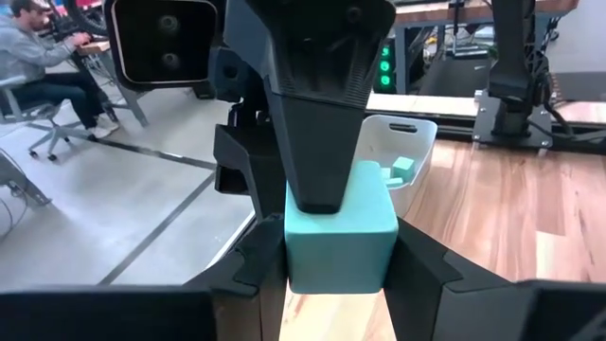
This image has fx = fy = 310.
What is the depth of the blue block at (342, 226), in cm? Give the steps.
Actual size ≈ 3.1 cm
Opposite edges: (284, 228), (397, 226)
Size in pixels = √((397 - 284)² + (228 - 226)²) = 113 px
Distance from the camera = focal length · actual size / size in pixels = 310 · 3.1 / 113 = 8.5 cm
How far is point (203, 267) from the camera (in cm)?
164.1
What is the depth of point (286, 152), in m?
0.09
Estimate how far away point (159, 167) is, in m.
2.56
